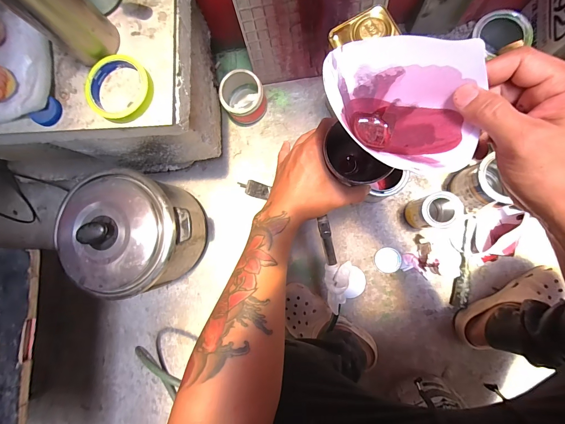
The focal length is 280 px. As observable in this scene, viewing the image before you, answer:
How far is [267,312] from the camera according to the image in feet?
0.881

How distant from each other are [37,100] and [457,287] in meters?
0.846

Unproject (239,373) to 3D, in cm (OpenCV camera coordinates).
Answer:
(-3.7, 13.6, 23.7)

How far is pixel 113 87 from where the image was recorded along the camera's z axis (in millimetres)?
421

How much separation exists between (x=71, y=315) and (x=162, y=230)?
1.869 ft

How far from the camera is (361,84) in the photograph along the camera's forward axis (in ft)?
0.805

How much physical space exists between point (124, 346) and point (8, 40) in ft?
2.294

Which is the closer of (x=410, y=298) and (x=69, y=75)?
(x=69, y=75)

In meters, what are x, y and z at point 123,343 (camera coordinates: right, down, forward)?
(-0.424, 0.351, 0.752)

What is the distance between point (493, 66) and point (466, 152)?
6.0cm

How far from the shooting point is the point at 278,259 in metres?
0.293

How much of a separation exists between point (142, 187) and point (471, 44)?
0.538 metres

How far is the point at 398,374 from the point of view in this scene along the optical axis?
0.654m

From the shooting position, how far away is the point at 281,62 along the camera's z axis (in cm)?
66.8

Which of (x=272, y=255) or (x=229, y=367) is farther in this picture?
(x=272, y=255)

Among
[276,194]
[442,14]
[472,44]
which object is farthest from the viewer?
[442,14]

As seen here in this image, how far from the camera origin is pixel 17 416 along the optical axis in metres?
0.457

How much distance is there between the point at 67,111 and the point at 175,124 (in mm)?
165

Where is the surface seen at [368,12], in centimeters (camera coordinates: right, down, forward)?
(14.2, -33.1, 46.9)

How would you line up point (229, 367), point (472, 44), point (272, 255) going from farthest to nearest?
point (272, 255), point (229, 367), point (472, 44)

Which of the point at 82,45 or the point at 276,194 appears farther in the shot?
the point at 82,45

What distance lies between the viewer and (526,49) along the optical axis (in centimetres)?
18.9

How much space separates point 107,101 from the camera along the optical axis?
1.384 ft
